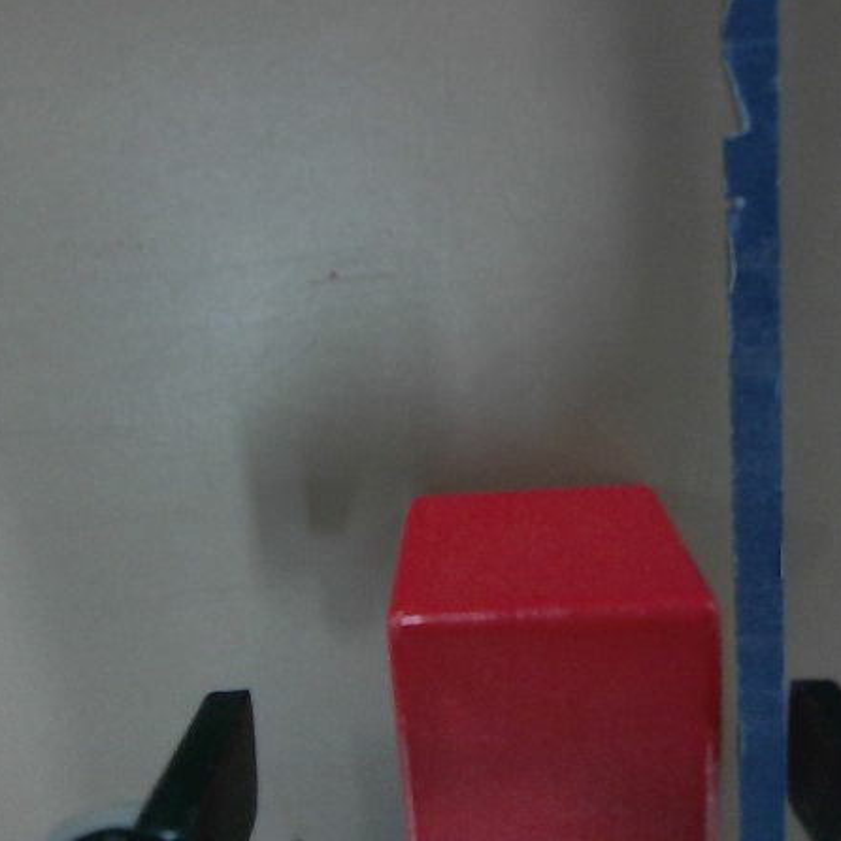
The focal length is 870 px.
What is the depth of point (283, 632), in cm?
18.6
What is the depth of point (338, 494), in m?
0.178
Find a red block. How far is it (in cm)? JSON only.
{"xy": [555, 681], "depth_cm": 12.9}
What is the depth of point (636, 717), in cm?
12.9
